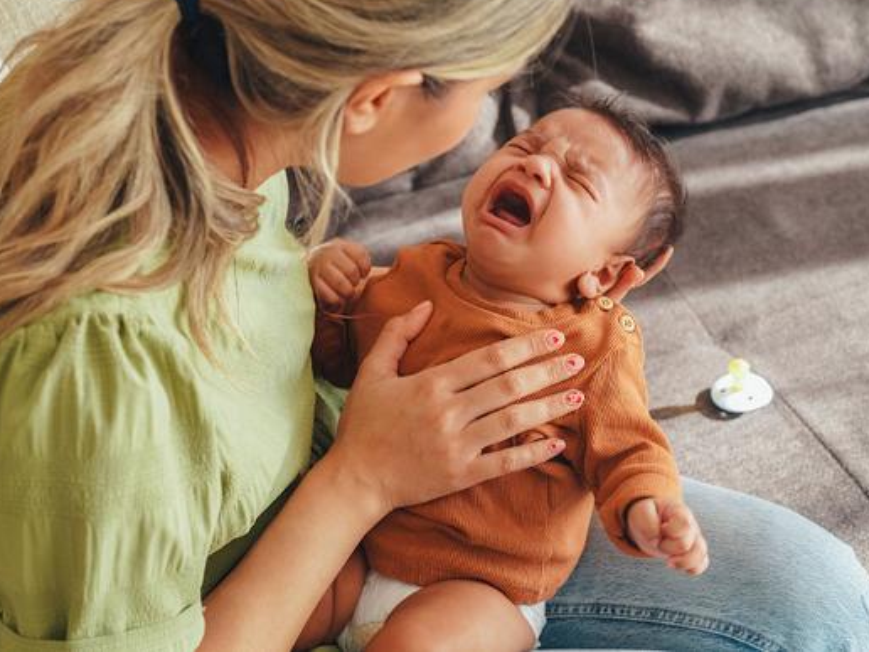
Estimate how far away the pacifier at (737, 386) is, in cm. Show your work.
Opposite edges: (726, 367), (771, 402)
True size ≈ 7.2 cm
Apparent size = √((771 - 726)² + (402 - 367)²) = 57 px
Focal length ≈ 1160 px
Depth = focal length · true size / apparent size = 1160 · 7.2 / 57 = 146.5 cm
